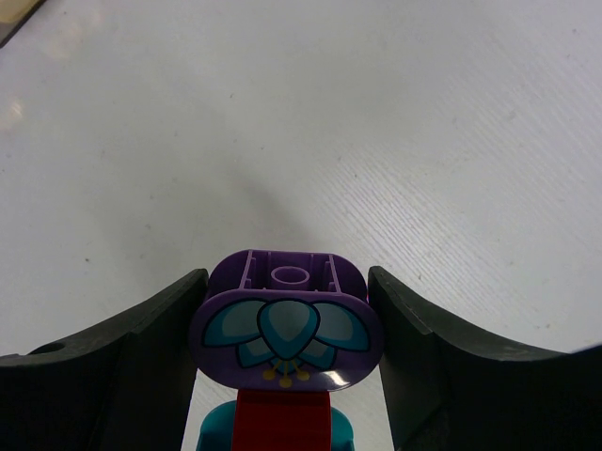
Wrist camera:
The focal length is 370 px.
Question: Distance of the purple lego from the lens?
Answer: 4.5 inches

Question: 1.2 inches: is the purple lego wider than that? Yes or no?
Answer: Yes

